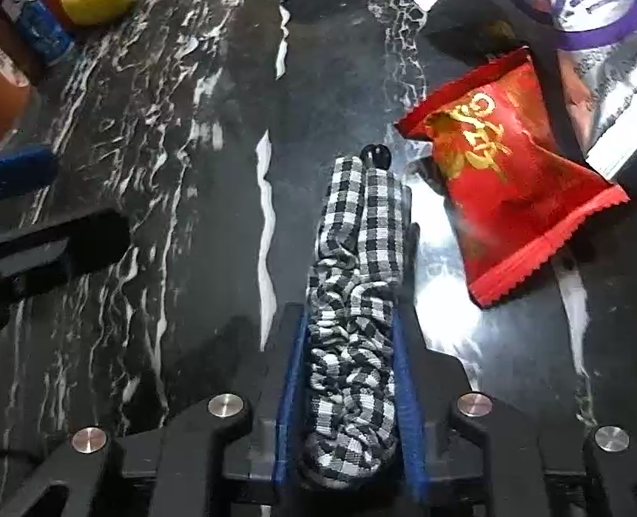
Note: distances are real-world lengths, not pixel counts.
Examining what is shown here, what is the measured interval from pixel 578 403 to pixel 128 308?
15.7 centimetres

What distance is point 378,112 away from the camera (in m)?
0.17

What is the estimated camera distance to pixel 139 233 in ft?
0.60

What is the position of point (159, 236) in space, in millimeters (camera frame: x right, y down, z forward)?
(-65, -8, 178)

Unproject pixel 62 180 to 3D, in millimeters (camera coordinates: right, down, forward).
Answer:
(-141, -38, 219)

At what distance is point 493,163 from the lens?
0.374ft

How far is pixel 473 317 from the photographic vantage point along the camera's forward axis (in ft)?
0.41

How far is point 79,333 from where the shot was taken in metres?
0.17

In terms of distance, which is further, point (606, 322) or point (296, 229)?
point (296, 229)

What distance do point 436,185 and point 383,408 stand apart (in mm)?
80

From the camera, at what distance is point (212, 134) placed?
19.3 centimetres

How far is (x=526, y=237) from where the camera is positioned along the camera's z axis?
11.7 centimetres

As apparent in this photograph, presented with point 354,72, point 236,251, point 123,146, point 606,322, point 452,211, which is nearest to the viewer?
point 606,322

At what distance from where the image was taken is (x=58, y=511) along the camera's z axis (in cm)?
5.8

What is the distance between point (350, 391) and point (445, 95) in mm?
94

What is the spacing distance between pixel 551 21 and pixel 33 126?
306 mm

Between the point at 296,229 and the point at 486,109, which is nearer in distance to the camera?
the point at 486,109
